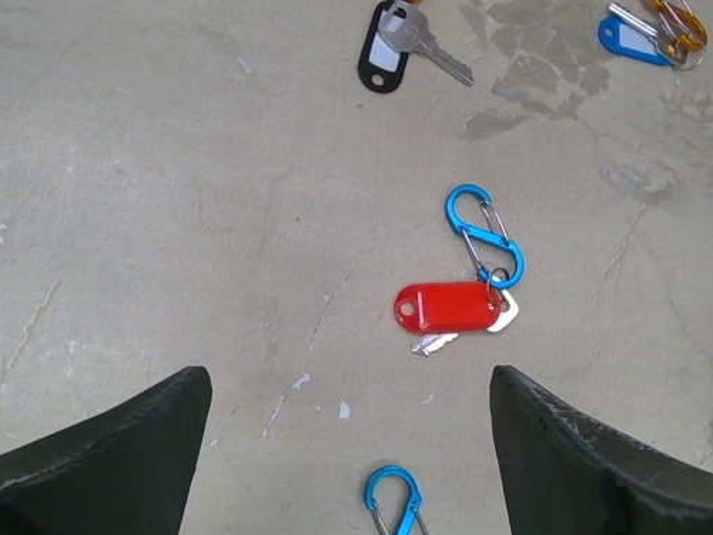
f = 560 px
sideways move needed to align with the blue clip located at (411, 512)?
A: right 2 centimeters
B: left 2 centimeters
A
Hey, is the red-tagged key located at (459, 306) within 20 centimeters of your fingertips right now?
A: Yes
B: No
A
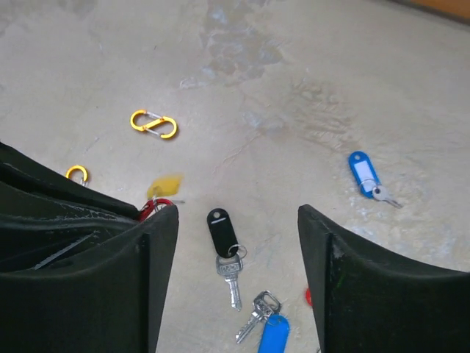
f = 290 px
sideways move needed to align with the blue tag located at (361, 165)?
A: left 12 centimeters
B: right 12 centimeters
B
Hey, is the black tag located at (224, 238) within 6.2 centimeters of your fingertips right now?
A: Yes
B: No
B
